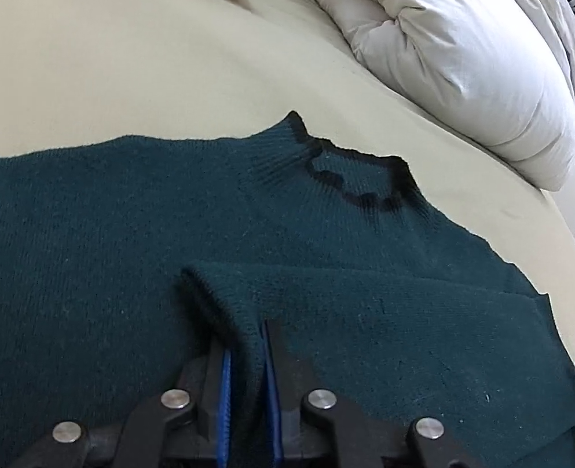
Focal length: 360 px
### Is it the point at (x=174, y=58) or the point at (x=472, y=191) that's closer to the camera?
The point at (x=174, y=58).

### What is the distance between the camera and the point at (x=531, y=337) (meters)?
Close to 0.239 m.

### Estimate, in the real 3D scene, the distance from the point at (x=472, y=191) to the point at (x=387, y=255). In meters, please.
It's about 0.231 m.

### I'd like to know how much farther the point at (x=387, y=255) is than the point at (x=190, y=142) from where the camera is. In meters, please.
The gap is 0.038 m.

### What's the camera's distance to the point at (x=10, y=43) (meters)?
Roughly 0.135 m from the viewpoint.

